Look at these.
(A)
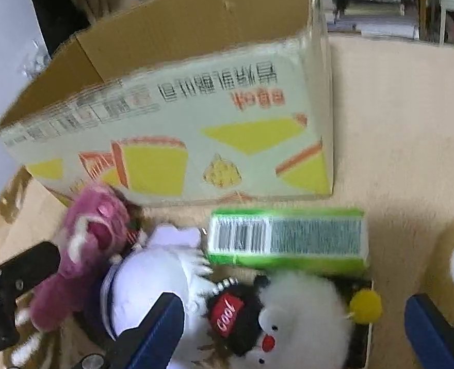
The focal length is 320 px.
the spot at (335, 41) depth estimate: 30.5 cm
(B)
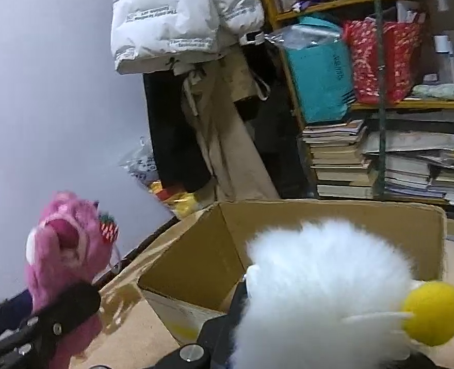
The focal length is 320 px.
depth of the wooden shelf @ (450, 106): 68.4 cm
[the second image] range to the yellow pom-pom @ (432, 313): 5.6 cm
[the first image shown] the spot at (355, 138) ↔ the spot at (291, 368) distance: 16.7 cm
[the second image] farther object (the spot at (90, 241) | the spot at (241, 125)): The spot at (241, 125)
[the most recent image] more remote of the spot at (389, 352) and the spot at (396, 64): The spot at (396, 64)
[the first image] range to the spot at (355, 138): 21.7 cm
